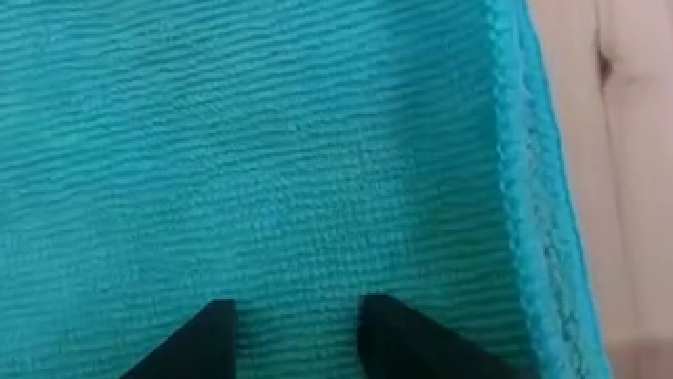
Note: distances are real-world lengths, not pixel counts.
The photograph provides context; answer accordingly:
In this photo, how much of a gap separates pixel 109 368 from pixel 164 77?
0.056 m

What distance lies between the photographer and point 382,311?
0.099 meters

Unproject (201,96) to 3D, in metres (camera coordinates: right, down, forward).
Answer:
(-0.026, -0.018, 0.116)

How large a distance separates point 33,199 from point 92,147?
0.015 metres

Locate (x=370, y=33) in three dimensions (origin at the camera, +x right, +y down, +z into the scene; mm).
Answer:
(6, -30, 121)

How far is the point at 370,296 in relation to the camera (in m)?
0.109

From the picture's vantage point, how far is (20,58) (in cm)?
11.6

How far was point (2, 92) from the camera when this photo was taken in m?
0.114

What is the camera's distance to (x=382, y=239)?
115mm

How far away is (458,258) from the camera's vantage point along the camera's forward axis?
11.3 cm

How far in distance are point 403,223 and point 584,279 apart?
3.2cm

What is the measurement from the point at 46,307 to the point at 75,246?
0.013 metres

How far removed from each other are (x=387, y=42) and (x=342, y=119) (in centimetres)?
1.7

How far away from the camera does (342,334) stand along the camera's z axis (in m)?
0.111

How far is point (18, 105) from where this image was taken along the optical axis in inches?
4.50

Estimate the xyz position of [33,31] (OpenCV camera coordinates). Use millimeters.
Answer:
(-60, -32, 117)

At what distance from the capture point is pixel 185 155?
0.376 ft

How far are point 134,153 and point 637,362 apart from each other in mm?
96
